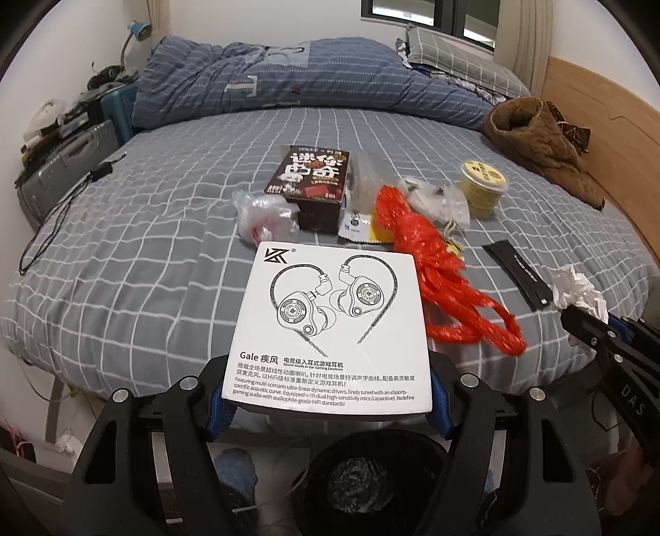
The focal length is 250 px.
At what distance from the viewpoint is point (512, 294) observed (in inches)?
9.10

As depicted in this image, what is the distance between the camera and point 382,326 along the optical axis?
0.088 m

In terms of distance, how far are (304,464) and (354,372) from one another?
2.108ft

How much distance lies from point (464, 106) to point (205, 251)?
103.8 centimetres

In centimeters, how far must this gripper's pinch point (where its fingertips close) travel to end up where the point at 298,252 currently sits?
5.0

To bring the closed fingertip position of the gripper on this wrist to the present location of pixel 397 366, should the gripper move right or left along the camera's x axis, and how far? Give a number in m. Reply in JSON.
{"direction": "right", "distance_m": 0.024}

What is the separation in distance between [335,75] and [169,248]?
2.664ft

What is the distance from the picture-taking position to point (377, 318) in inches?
3.53

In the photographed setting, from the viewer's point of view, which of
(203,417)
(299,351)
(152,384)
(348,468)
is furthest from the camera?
(348,468)

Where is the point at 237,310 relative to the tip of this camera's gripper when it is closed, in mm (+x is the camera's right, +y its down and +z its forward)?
(-79, 1, 83)

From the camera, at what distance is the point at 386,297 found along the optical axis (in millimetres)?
96

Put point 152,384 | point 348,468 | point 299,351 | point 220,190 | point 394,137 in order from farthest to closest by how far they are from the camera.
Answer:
point 394,137
point 348,468
point 220,190
point 152,384
point 299,351

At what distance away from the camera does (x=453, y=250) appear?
25.6 centimetres

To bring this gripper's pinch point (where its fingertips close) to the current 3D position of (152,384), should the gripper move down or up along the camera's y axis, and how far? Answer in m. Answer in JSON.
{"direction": "down", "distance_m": 0.075}

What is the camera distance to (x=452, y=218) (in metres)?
0.298

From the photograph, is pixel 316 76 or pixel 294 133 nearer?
pixel 294 133

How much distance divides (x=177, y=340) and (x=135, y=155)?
701mm

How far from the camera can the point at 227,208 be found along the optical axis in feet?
1.053

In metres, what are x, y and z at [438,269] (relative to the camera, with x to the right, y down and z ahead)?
(0.097, -0.001, 0.207)

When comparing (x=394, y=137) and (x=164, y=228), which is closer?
(x=164, y=228)

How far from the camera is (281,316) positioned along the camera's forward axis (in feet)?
0.287

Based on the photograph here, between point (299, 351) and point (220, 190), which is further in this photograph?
point (220, 190)

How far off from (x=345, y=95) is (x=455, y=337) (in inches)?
35.36

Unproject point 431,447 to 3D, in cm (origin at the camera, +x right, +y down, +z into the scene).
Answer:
(18.2, 31.0, 33.9)

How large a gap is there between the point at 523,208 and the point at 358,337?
0.503 meters

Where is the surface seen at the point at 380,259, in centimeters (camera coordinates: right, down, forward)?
(2.3, -0.5, 10.7)

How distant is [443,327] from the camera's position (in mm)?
168
